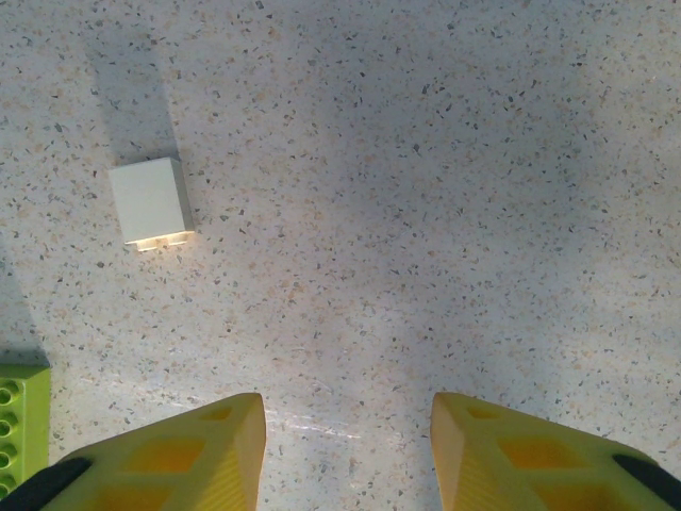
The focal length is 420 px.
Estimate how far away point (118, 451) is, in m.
0.07
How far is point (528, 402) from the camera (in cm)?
23.9
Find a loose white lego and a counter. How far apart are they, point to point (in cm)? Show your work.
Loose white lego: at (153, 202), depth ≈ 20.6 cm
Counter: at (447, 160), depth ≈ 22.8 cm
Difference in the image plane ≈ 15.4 cm
Depth difference = 22.8 - 20.6 = 2.2 cm
Total distance = sqrt(difference in the image plane^2 + depth difference^2) = sqrt(15.4^2 + 2.2^2) = 15.6 cm
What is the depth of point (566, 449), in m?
0.07
